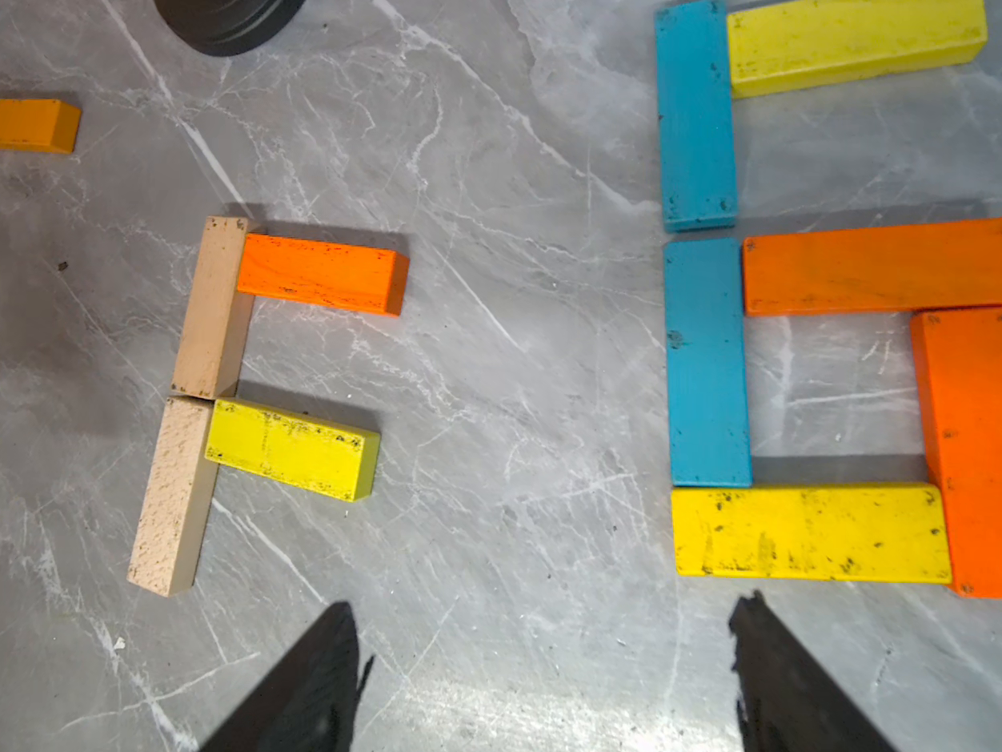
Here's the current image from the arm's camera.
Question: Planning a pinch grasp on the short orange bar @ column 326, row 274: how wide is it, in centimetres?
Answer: 2.9 cm

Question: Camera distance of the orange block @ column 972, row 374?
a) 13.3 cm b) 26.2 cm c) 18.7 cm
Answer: c

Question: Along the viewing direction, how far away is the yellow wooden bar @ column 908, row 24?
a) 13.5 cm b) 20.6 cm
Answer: b

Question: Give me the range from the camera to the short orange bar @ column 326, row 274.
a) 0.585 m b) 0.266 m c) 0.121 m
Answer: b

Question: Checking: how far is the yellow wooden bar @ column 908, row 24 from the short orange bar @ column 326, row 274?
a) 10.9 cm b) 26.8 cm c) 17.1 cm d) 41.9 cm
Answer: b

